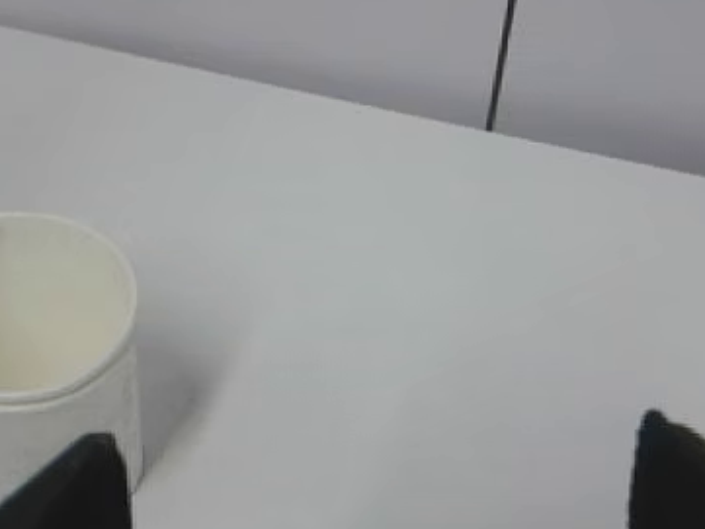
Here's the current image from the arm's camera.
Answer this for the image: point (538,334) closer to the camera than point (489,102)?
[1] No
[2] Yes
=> 2
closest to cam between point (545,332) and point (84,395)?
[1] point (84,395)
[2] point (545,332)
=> 1
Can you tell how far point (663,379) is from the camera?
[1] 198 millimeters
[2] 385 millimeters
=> 2
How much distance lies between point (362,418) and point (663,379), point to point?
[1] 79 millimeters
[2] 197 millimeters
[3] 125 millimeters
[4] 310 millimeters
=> 3
